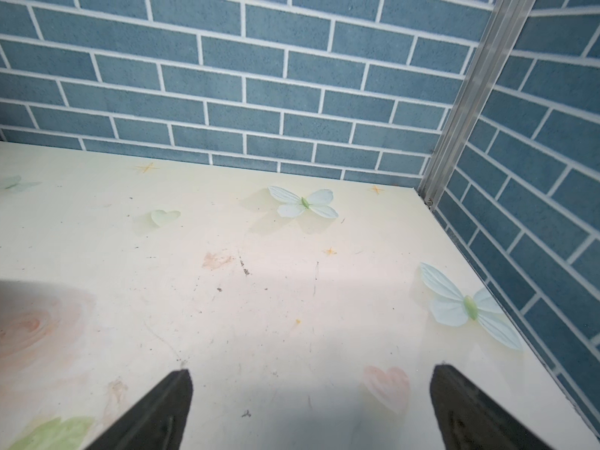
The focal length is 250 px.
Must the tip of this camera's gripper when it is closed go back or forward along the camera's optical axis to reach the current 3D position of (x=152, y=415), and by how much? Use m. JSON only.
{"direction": "back", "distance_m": 0.022}

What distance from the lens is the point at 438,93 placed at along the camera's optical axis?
0.425 meters

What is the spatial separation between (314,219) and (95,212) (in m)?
0.283

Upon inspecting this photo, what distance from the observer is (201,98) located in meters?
0.422

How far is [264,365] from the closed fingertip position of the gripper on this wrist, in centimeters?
12.2

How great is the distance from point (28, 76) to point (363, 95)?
20.74 inches

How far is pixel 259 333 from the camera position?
220 mm

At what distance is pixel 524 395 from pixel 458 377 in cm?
20.8

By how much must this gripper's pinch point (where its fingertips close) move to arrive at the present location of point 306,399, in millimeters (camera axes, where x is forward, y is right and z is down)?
(91, 2, 68)

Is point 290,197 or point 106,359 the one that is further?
point 290,197

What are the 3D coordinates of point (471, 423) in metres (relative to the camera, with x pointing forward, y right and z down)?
(0.070, 0.049, 0.053)

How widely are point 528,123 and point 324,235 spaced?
11.99 inches

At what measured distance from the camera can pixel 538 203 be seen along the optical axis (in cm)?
31.1

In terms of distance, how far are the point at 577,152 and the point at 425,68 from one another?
0.748ft

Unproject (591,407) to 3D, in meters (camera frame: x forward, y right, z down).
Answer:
(0.234, 0.282, 0.164)

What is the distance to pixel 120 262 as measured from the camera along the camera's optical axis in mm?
262

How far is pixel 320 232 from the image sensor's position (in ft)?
1.158

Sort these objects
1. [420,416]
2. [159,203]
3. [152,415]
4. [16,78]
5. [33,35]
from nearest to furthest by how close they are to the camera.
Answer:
[152,415]
[420,416]
[159,203]
[33,35]
[16,78]

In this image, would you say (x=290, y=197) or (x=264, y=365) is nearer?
(x=264, y=365)

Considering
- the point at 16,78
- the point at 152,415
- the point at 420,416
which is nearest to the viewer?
the point at 152,415

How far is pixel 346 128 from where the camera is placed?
0.450 meters

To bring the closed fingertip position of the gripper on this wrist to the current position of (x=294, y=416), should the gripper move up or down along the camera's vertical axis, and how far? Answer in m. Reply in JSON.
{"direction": "down", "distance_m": 0.072}

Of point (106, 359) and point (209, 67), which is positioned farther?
point (209, 67)

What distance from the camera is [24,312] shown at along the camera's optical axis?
0.207m

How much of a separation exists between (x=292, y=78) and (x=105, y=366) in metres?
0.405

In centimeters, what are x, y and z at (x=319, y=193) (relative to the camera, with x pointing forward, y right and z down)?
(42.8, 3.4, -4.8)

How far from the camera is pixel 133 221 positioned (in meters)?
0.317
